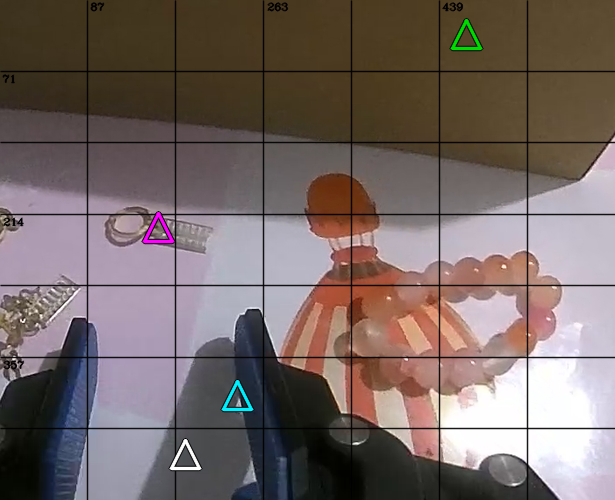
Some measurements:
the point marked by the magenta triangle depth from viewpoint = 150 millimeters
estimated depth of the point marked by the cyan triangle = 132 millimeters
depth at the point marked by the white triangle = 123 millimeters
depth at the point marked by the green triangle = 125 millimeters
